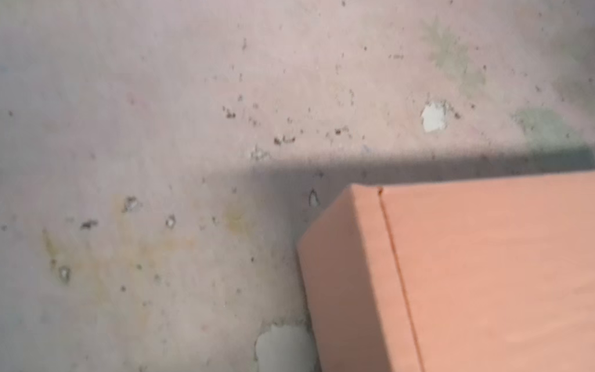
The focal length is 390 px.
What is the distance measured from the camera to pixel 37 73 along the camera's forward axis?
0.375 feet

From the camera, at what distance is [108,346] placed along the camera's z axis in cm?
9.3

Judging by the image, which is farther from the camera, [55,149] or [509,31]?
[509,31]

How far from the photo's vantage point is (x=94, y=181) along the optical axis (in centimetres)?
10.8

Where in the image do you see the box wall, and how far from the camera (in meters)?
(342, 337), 0.089 meters

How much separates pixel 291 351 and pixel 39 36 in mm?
108

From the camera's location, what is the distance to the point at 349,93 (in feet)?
0.478

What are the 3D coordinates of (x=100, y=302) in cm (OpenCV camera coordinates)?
(-5.0, 2.8, 9.6)

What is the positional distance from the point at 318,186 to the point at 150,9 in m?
0.073

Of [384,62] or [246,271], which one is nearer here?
[246,271]

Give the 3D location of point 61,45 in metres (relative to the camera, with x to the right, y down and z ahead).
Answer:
(-0.066, -0.035, 0.120)

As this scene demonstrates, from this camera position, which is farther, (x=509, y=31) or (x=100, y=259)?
(x=509, y=31)

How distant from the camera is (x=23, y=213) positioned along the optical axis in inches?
3.92

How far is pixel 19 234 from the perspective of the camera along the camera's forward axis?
98 millimetres

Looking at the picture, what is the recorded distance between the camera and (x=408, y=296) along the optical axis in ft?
0.262

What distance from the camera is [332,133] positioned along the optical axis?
0.137 metres

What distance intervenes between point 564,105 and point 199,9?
16.1cm

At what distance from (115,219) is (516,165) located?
149mm
